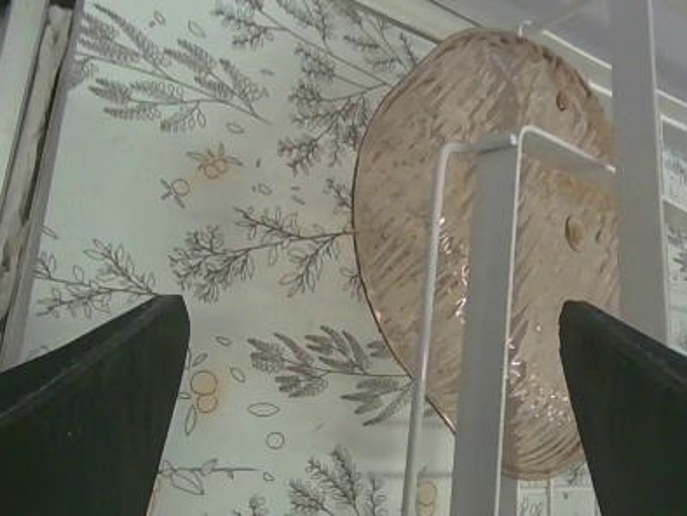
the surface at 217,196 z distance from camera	23.5 cm
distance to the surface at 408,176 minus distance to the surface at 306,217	-6.0 cm
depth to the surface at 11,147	21.7 cm
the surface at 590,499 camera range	31.5 cm
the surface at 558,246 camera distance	21.6 cm
